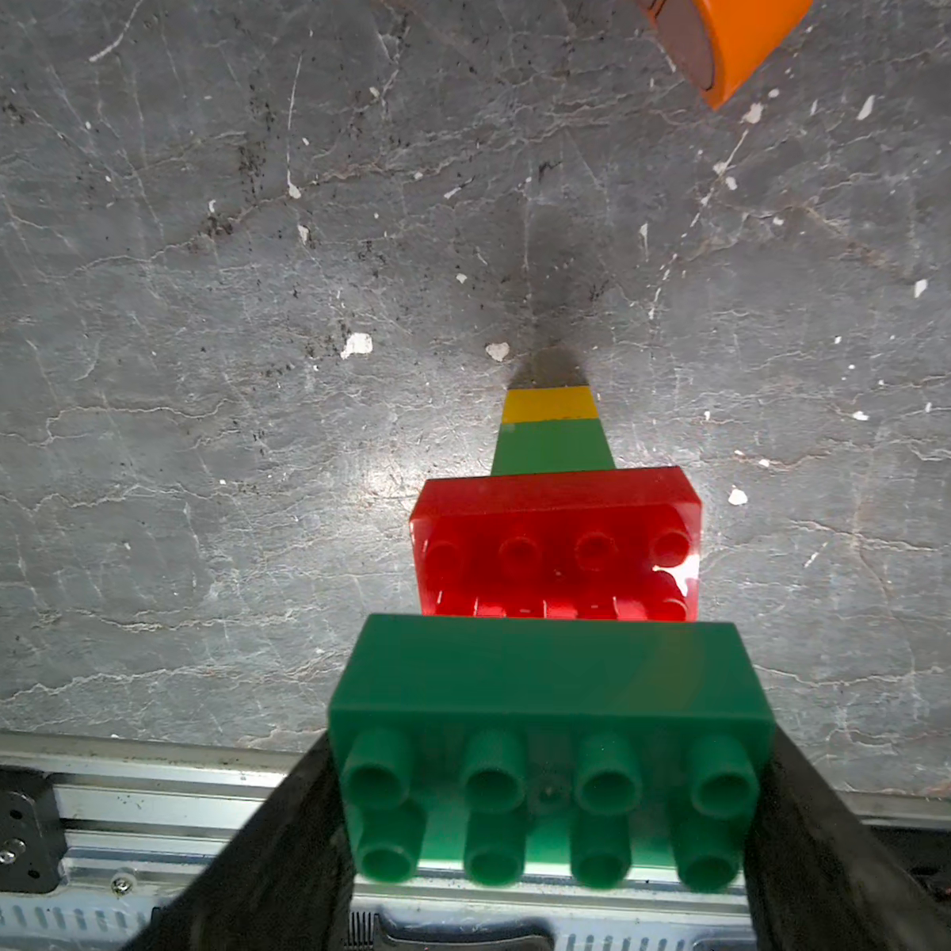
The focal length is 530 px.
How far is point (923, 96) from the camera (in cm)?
17.5
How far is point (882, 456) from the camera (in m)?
0.218
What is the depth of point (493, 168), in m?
0.179
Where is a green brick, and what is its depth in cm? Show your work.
Position in the image: (571, 744)
Edge pixels: (333, 747), (767, 758)
Span in the image = √((767 − 333)² + (758 − 747)²) = 434 px
Real span ≈ 6.2 cm
Depth = focal length × real span / span in the image = 530 × 6.2 / 434 = 7.6 cm
